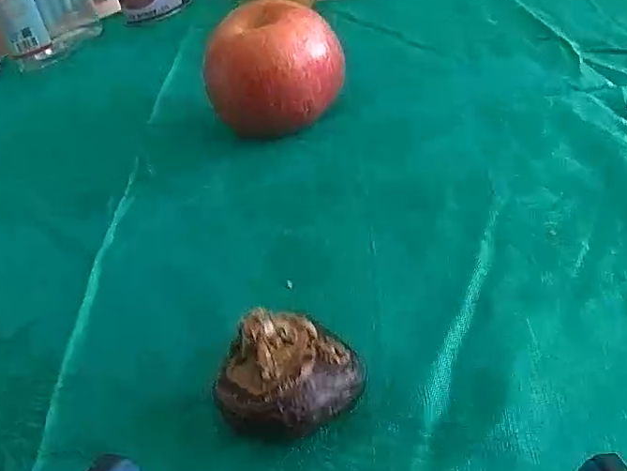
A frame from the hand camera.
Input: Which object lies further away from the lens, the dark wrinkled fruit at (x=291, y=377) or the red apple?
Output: The red apple.
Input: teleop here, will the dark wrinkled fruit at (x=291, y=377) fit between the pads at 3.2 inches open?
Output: Yep.
